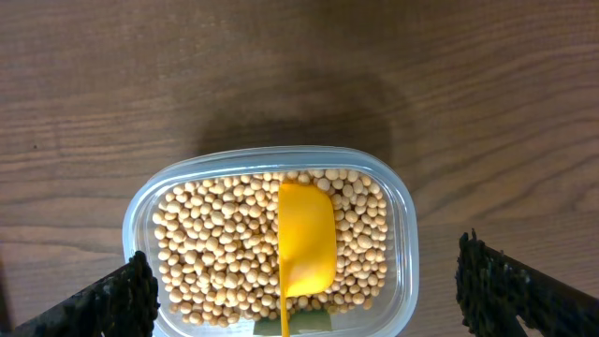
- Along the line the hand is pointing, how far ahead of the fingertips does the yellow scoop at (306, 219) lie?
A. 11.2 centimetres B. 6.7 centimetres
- B.
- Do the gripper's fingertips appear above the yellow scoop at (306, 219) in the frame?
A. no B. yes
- A.
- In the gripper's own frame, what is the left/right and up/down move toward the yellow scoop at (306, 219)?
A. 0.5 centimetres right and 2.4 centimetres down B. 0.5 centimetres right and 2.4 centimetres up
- A.
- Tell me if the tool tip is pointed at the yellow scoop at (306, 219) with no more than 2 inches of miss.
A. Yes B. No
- A.
